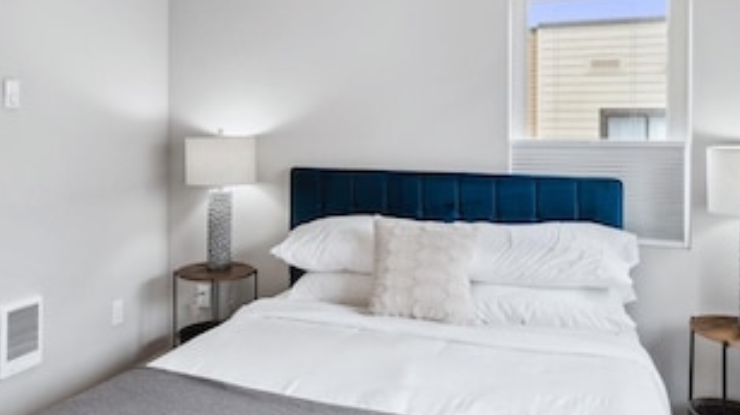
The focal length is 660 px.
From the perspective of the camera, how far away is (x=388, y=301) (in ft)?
8.45

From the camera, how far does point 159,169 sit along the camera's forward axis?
3611mm

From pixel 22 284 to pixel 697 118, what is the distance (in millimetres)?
2890

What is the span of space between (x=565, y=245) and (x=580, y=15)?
42.2 inches

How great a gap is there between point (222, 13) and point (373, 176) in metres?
1.25

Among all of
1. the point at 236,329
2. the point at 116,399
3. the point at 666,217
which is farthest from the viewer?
the point at 666,217

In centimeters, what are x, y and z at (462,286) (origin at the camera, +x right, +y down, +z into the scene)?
(34, 28, 255)

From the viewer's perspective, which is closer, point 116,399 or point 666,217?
point 116,399

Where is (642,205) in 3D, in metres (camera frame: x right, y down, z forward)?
(1.16, -0.03, 2.93)

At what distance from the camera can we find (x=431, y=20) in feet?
10.1

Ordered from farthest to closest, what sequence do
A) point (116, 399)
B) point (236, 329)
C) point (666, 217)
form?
point (666, 217) > point (236, 329) > point (116, 399)

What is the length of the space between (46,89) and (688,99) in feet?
8.99

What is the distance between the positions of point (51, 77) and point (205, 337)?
138 centimetres

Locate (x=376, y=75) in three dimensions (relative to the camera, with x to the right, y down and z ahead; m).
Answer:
(0.02, -0.66, 3.21)

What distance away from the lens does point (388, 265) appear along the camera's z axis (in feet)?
8.61

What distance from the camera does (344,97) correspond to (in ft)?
10.8

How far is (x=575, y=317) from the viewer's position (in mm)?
2550

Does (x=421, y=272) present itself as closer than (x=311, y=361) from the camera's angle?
No

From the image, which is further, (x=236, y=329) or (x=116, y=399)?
(x=236, y=329)

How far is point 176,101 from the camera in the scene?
361 cm

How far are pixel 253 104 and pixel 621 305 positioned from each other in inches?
78.4

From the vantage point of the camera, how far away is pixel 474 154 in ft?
10.2

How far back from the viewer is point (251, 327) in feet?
8.17
